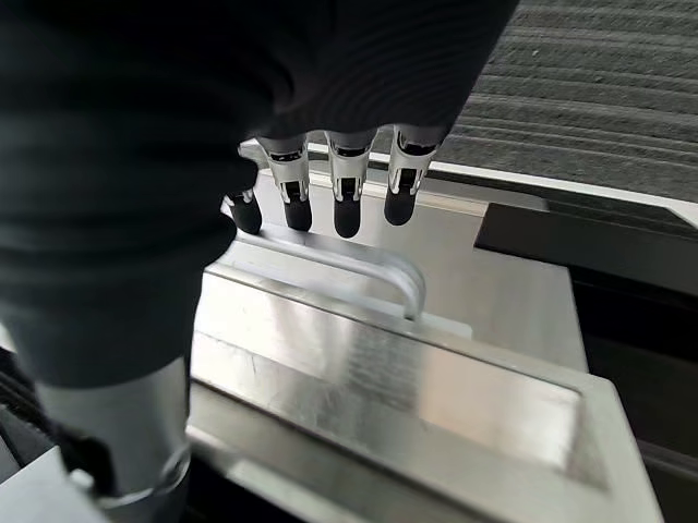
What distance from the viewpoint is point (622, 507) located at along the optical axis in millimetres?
106

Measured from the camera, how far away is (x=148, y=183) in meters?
0.05

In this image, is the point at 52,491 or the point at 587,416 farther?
the point at 587,416

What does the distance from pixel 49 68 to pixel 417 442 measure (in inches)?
4.86

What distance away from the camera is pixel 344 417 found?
11.6 centimetres

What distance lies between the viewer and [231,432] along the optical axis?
109mm

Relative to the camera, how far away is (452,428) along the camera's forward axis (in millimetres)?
120

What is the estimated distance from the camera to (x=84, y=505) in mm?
85

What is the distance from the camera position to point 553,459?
4.66 inches

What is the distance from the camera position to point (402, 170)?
0.14 m

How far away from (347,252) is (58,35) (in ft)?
0.38

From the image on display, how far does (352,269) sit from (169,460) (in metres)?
0.09

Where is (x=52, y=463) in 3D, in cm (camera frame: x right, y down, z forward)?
(-7.6, 5.0, 9.4)

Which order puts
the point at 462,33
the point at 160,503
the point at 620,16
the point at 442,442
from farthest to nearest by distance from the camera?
the point at 620,16 > the point at 442,442 > the point at 160,503 > the point at 462,33

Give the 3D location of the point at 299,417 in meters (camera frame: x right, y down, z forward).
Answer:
(-0.011, 0.046, 0.114)

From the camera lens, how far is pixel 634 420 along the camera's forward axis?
0.565ft

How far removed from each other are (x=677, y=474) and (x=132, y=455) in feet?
0.72

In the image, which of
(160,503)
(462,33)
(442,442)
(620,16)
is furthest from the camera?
(620,16)

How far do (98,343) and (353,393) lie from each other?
0.288 ft

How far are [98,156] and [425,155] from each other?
11.4 centimetres

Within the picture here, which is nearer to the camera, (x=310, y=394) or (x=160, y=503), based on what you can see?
(x=160, y=503)

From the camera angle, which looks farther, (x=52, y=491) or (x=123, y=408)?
(x=52, y=491)

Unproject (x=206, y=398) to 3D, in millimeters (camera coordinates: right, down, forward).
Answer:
(-42, 40, 118)
